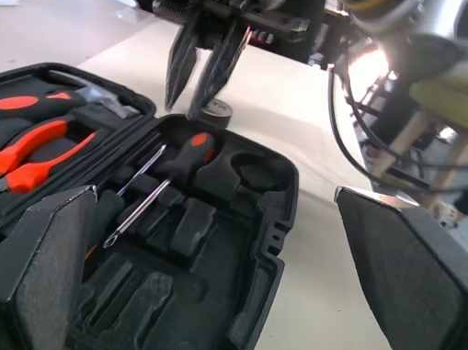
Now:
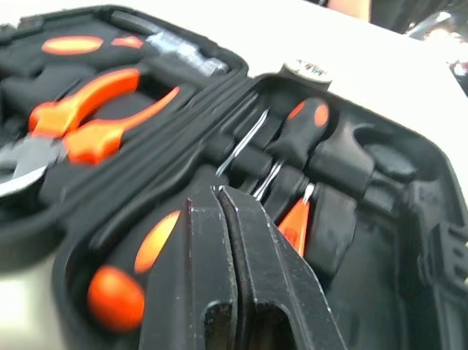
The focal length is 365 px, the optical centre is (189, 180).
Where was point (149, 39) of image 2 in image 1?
[78, 92]
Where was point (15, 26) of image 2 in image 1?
out of view
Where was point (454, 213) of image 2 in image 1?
[288, 212]
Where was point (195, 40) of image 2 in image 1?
[115, 90]
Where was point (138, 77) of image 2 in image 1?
[66, 125]
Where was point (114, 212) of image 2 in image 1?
hidden
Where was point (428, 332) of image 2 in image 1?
[246, 287]
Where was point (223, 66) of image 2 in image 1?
[136, 110]
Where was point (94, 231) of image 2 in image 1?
hidden
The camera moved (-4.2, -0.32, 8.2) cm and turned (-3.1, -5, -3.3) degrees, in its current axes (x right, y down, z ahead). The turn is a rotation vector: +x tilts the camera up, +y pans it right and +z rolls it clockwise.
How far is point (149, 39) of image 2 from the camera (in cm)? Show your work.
In image 1: (78, 92)
Lens distortion: small
Corrected for the turn = (78, 92) rotated by (3.1, 5, 3.3) degrees = (116, 68)
Shift in x = 116 − 149 = -33 px
Pixels from centre = 116 − 189 = -73 px
Depth = (focal length × move right − pixels from centre × move ahead) / shift = (365 × (-4.2) − (-73) × 8.2) / (-33) = (-1533 − (-598.6)) / (-33) = -934.4 / (-33) = 28.3 cm
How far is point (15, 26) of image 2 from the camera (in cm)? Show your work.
In image 1: out of view, so can't triangulate
Depth ≈ 24.0 cm
